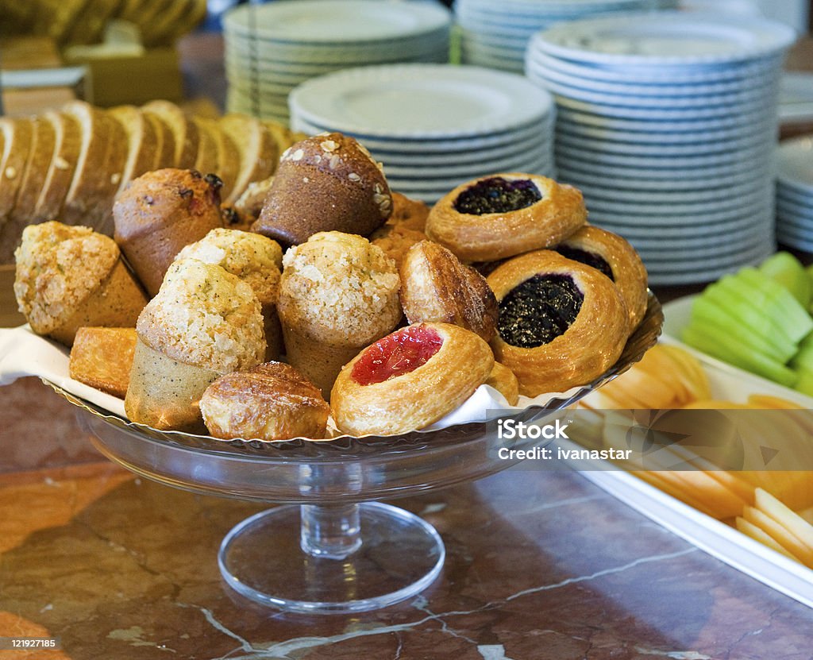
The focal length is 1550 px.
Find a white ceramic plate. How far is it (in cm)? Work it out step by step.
Location: (421, 101)
Opposite edges: (290, 101), (551, 103)
Size in pixels = √((551 − 290)² + (103 − 101)²) = 261 px
Physical size ≈ 21.5 cm
Distance = focal length × physical size ÷ size in pixels = 1550 × 21.5 ÷ 261 = 127.7 cm
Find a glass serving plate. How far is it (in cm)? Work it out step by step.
Location: (329, 497)
Opposite edges: (104, 453), (655, 341)
Size in pixels = √((655 − 104)² + (453 − 341)²) = 562 px
Physical size ≈ 28.7 cm
Distance = focal length × physical size ÷ size in pixels = 1550 × 28.7 ÷ 562 = 79.2 cm
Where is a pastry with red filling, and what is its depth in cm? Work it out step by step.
Location: (410, 380)
Opposite edges: (333, 412), (487, 345)
Size in pixels = √((487 − 333)² + (412 − 345)²) = 168 px
Physical size ≈ 8.2 cm
Distance = focal length × physical size ÷ size in pixels = 1550 × 8.2 ÷ 168 = 75.7 cm
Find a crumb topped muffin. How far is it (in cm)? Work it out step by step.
Location: (335, 302)
Opposite edges: (310, 380), (356, 237)
Size in pixels = √((356 − 310)² + (380 − 237)²) = 150 px
Physical size ≈ 7.6 cm
Distance = focal length × physical size ÷ size in pixels = 1550 × 7.6 ÷ 150 = 78.5 cm
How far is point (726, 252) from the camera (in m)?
1.292
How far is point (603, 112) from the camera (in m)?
1.239
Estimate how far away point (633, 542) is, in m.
0.923
